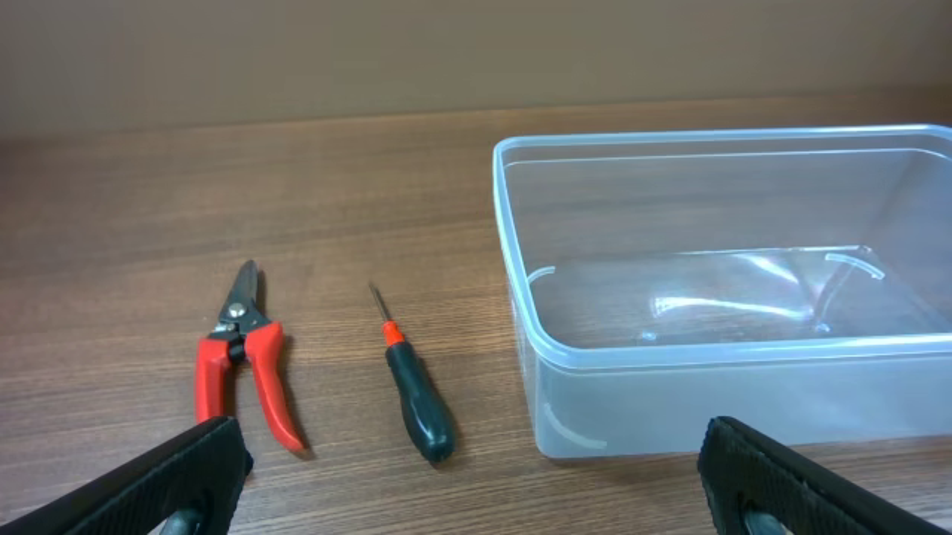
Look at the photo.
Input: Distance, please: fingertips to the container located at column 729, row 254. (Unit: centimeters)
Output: 34.8 centimetres
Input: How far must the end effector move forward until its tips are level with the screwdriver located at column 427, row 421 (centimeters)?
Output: 11.7 centimetres
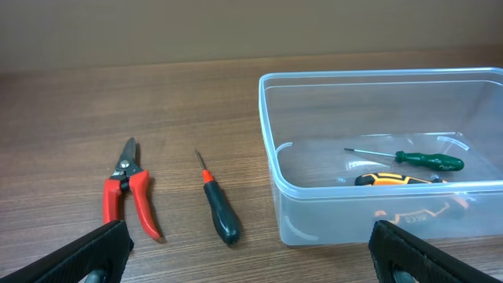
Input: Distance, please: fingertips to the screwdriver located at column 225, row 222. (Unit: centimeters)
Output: 16.1 centimetres
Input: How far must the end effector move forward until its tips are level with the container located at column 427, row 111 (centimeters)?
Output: 26.5 centimetres
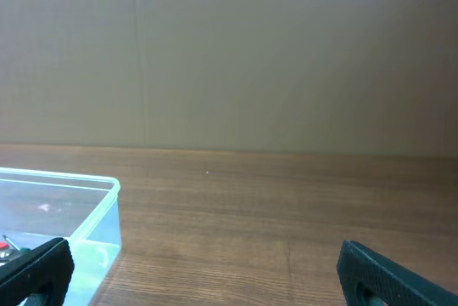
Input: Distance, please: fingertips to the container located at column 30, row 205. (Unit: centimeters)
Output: 36.3 centimetres
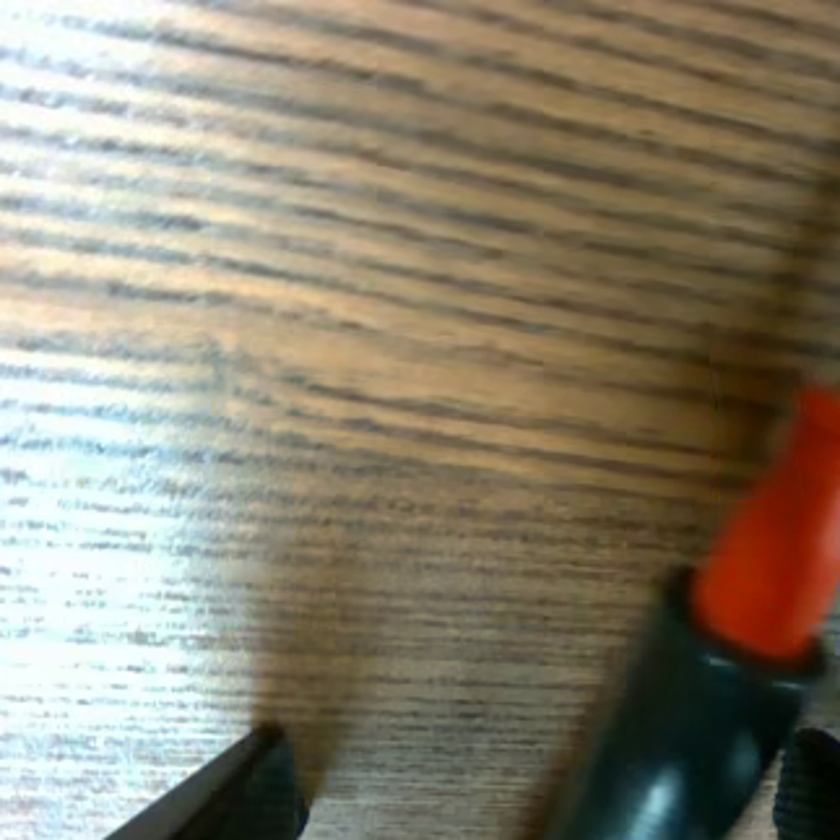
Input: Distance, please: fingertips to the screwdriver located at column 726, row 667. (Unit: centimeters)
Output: 2.7 centimetres
